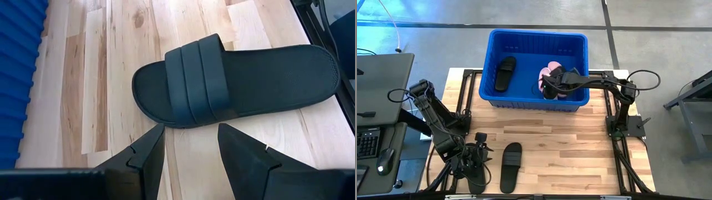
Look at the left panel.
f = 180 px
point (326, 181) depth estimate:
3.9 cm
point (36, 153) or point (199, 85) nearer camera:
Point (199, 85)
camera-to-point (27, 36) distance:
34.0 cm
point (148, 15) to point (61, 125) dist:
24.2 cm
